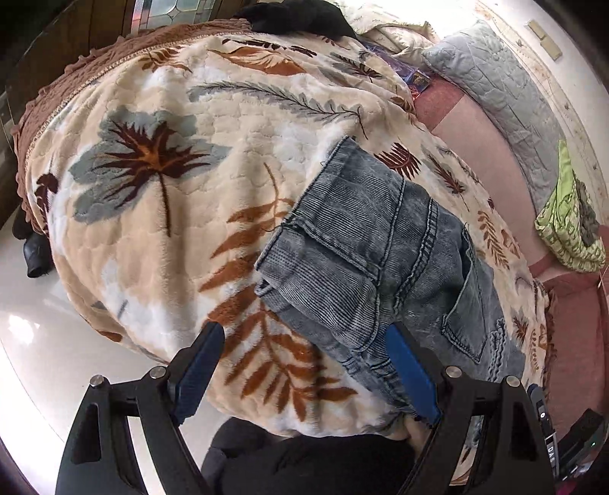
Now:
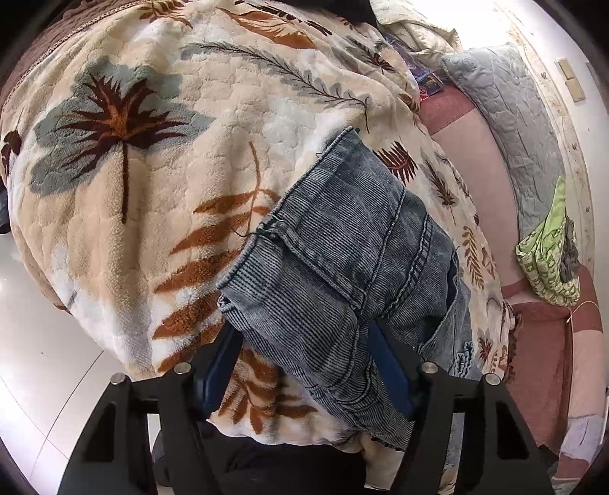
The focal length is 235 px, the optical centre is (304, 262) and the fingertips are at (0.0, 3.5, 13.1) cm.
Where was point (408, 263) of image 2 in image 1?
[418, 241]
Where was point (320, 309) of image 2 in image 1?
[341, 279]
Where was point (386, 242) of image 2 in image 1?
[394, 226]
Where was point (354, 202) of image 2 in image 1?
[359, 196]
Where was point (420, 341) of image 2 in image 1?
[443, 312]
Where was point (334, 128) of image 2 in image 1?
[334, 140]
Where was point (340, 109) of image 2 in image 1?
[337, 122]
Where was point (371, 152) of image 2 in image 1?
[370, 154]
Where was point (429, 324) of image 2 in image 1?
[449, 294]
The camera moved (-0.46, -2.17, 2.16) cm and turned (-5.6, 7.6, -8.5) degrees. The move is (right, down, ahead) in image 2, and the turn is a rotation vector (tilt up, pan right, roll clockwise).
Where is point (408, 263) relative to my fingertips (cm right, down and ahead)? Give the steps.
Match in image 1: (418, 241)
Lens distortion: small
With the camera's turn undone = (418, 241) rotated by (5.6, -7.6, 8.5) degrees = (386, 234)
Parallax in y = 234 - 263 = -29 px
Pixels from centre = 234 - 262 = -28 px
Depth = (focal length · move down - pixels from centre · move ahead) / parallax = (235 · (-2.17) - (-28) · 2.16) / (-29) = (-509.95 - (-60.48)) / (-29) = -449.47 / (-29) = 15.5 cm
Right of the camera ≈ 7.4 cm
Down from the camera ≈ 0.1 cm
Offset = (right, down, depth) - fingertips = (7.4, 0.1, 15.5) - (0.0, 3.5, 13.1) = (7.4, -3.4, 2.4) cm
Between the fingers? no
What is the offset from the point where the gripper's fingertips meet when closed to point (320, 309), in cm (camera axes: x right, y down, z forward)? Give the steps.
Match in image 1: (341, 279)
Lens distortion: small
With the camera's turn undone = (341, 279) rotated by (5.6, -7.6, 8.5) degrees = (308, 259)
Parallax in y = 259 - 309 = -50 px
Pixels from centre = 259 - 262 = -3 px
Depth = (focal length · move down - pixels from centre · move ahead) / parallax = (235 · (-2.17) - (-3) · 2.16) / (-50) = (-509.95 - (-6.48)) / (-50) = -503.47 / (-50) = 10.1 cm
Right of the camera = (x - centre x) · depth / focal length = (320 - 304) · 10.1 / 235 = 0.7 cm
Down from the camera = (y - centre y) · depth / focal length = (309 - 262) · 10.1 / 235 = 2.0 cm
Offset = (right, down, depth) - fingertips = (0.7, 2.0, 10.1) - (0.0, 3.5, 13.1) = (0.7, -1.5, -3.0) cm
Between the fingers? no
